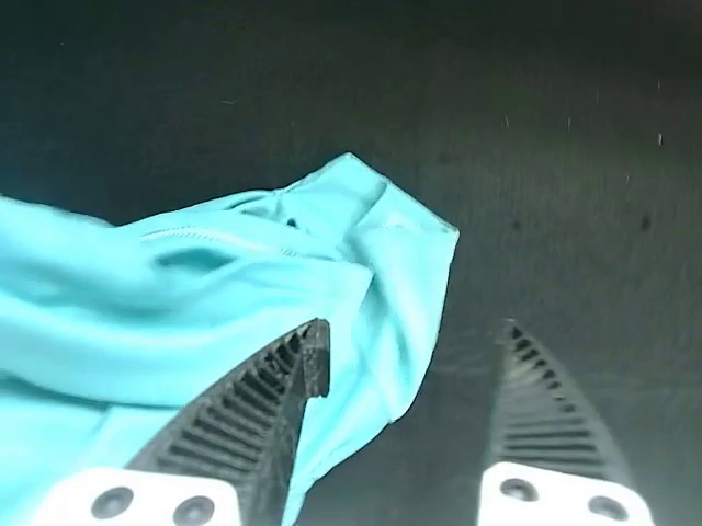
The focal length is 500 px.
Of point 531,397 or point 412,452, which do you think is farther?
point 412,452

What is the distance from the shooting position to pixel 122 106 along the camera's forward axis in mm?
277

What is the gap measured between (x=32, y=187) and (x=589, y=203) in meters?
0.32

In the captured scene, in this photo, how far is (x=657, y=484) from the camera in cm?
27.7

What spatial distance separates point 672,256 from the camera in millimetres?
304

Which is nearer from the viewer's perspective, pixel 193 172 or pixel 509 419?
pixel 509 419

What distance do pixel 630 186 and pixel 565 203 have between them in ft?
0.15

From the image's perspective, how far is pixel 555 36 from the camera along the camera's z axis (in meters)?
0.32

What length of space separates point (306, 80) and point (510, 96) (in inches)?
4.97

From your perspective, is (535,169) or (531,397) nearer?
(531,397)

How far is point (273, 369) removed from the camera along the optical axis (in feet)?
0.37

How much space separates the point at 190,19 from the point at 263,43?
1.74 inches

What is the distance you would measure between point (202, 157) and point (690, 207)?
11.74 inches

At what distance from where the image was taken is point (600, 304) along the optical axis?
292 mm

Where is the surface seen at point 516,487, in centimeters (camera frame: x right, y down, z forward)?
(2.7, 3.7, 7.9)

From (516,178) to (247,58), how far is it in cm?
17.4

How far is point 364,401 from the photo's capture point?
246mm

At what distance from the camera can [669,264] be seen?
11.93 inches

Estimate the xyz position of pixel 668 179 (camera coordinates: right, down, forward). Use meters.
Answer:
(0.203, -0.048, 0.314)

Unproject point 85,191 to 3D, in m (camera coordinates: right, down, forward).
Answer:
(-0.139, -0.035, 0.267)

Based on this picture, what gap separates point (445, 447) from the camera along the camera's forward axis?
26.7cm
